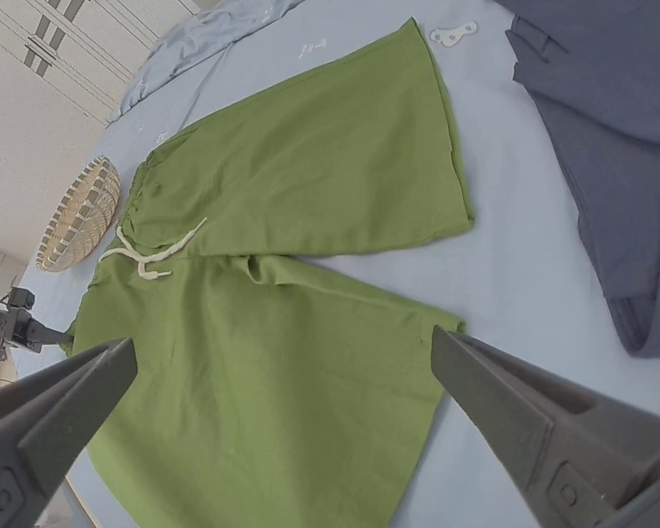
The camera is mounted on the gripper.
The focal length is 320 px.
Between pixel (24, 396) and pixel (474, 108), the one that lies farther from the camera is pixel (474, 108).
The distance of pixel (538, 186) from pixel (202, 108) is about 57 cm.
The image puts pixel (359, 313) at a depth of 21 cm.
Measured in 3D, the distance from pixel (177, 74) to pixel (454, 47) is 84 cm.
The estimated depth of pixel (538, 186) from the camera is 19 cm.
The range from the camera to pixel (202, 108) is 53 cm.
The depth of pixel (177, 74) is 76 cm.
